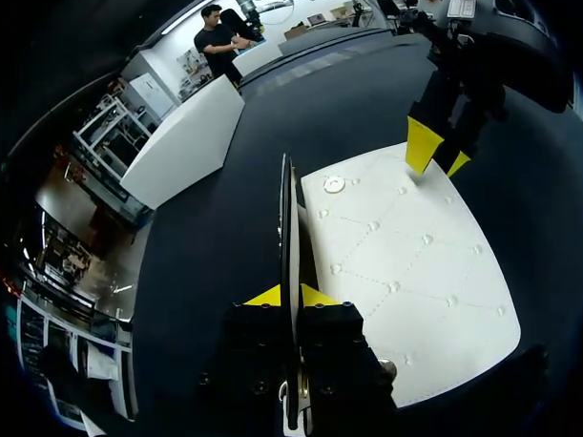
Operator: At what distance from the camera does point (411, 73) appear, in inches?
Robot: about 13.3 in
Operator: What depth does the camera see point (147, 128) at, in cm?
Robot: about 305.0 cm
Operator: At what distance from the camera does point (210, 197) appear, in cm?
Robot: about 38.8 cm
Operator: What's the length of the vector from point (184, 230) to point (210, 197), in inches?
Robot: about 3.4 in
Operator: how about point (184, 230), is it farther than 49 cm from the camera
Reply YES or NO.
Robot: NO
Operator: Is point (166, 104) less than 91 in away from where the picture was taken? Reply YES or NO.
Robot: NO
